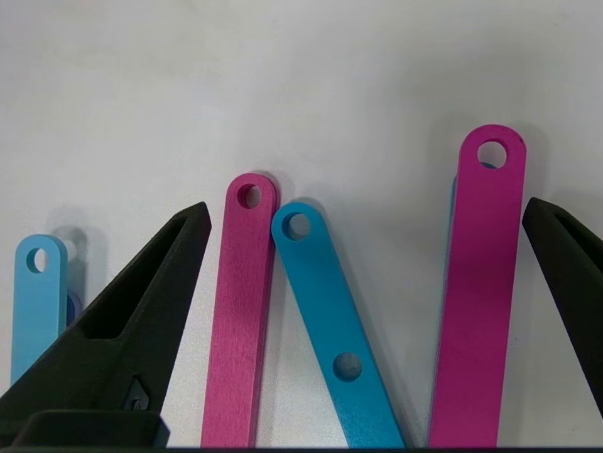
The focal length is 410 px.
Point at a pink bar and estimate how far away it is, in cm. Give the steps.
Pixel: (468, 385)
Endpoints: (445, 284), (512, 291)
Size in the image = sqrt((512 - 445)^2 + (291 - 284)^2) = 67 px
True size: about 2.0 cm
Depth = focal length * true size / size in the image = 410 * 2.0 / 67 = 12.2 cm
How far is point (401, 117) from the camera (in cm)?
14.5
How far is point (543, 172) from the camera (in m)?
0.136
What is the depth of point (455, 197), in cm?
13.3
